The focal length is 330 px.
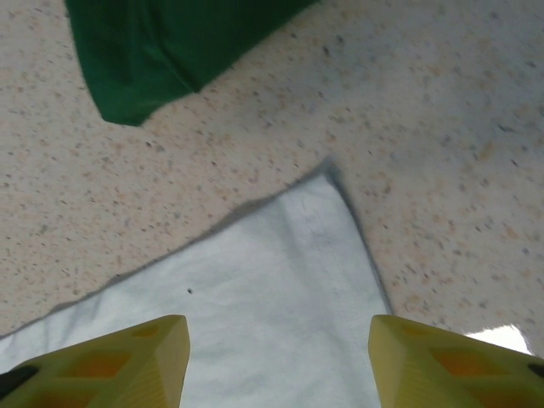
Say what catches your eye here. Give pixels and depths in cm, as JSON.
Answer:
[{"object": "white t-shirt", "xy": [256, 297], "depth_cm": 16.8}, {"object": "dark green t-shirt", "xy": [161, 51], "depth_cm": 13.2}]

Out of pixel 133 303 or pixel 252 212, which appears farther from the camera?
pixel 133 303

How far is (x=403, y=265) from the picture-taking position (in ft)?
0.47

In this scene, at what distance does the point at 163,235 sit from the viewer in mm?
180

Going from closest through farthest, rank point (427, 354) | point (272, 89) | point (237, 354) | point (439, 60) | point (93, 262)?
point (427, 354) → point (439, 60) → point (272, 89) → point (237, 354) → point (93, 262)

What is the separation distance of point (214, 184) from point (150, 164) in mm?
38

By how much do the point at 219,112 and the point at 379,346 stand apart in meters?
0.12

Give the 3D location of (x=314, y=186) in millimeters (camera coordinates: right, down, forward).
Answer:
(18, -9, 150)

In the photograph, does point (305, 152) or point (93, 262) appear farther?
point (93, 262)

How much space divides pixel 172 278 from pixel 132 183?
56mm

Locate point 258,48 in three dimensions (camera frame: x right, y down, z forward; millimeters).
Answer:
(-6, -72, 149)

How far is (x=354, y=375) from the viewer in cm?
15.9

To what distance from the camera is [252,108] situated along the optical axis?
15.4 cm

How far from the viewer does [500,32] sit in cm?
12.1

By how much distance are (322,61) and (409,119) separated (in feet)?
0.14

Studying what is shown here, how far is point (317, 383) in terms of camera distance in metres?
0.17

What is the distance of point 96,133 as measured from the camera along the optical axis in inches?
7.20

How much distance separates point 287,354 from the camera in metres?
0.17
